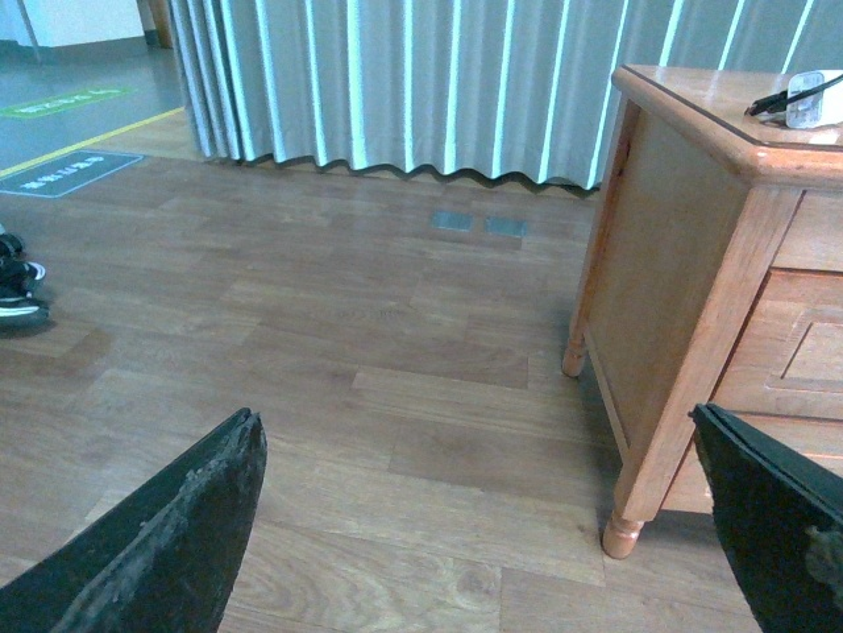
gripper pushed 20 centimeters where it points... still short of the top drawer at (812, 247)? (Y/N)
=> Y
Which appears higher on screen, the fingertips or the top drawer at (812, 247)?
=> the top drawer at (812, 247)
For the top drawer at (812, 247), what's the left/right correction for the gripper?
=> 29.8 centimeters right
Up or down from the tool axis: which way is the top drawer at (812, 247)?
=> down
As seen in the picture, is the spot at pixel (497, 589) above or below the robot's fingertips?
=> below
